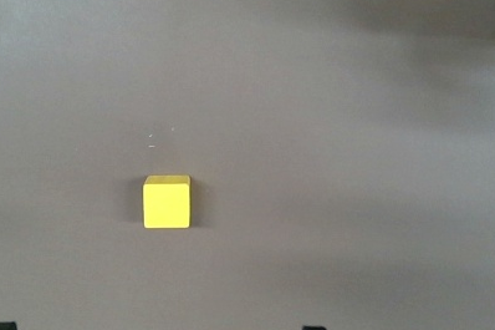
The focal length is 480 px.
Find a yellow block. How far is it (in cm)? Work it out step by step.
Pixel: (166, 192)
Endpoints: (143, 201), (189, 201)
Apparent span = 189 - 143 = 46 px
Real span ≈ 4.8 cm
Depth = focal length · real span / apparent span = 480 · 4.8 / 46 = 50.1 cm
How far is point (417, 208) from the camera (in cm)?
56.5
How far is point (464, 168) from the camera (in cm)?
55.5
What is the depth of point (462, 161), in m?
0.554
